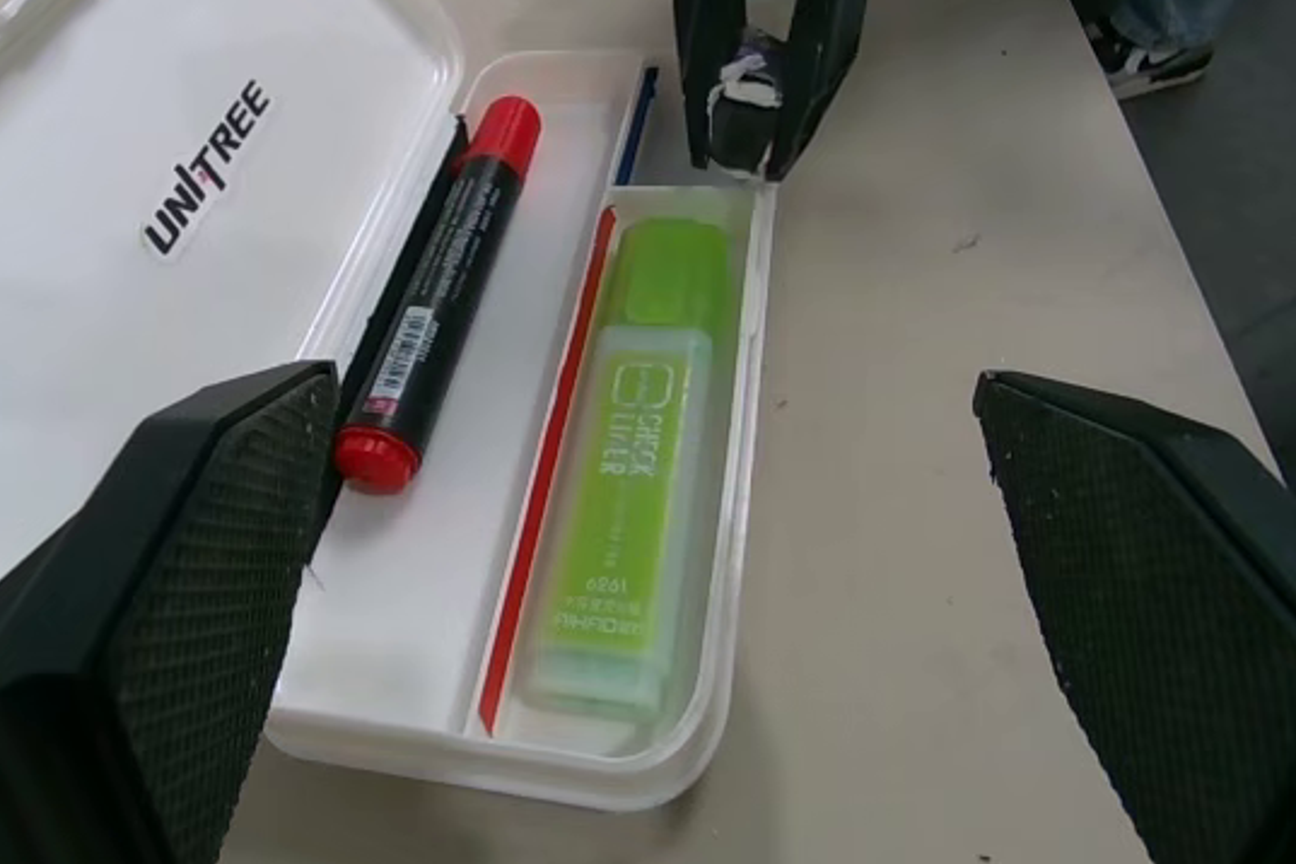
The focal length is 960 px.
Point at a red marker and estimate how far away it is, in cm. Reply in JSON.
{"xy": [445, 290], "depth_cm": 21.8}
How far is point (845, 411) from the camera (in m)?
0.195
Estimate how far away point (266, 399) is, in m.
0.086
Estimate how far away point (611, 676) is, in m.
0.162
